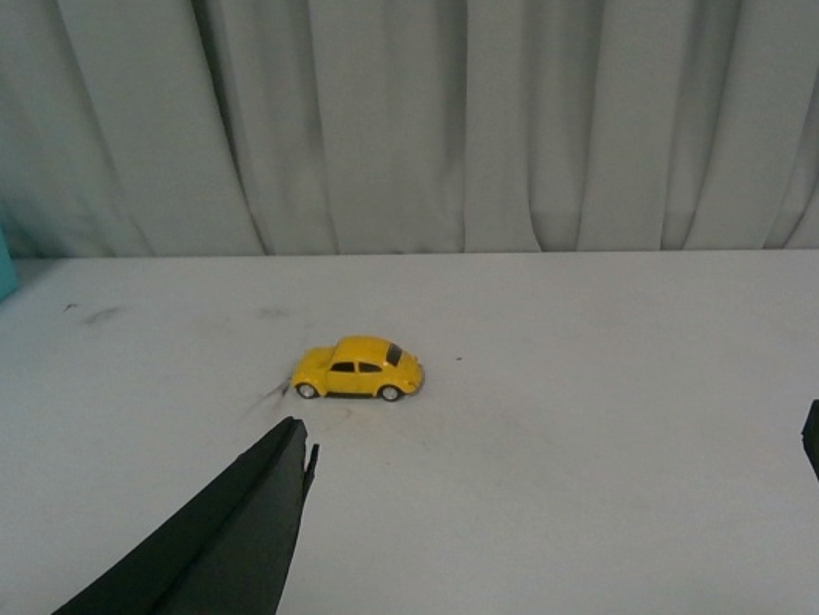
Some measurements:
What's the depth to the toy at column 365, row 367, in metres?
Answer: 0.459 metres
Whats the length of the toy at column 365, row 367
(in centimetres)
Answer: 9.7 centimetres
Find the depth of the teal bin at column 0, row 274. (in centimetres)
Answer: 62.7 centimetres
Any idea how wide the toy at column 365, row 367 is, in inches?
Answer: 1.8 inches
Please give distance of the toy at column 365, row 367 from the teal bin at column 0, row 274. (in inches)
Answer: 17.5 inches
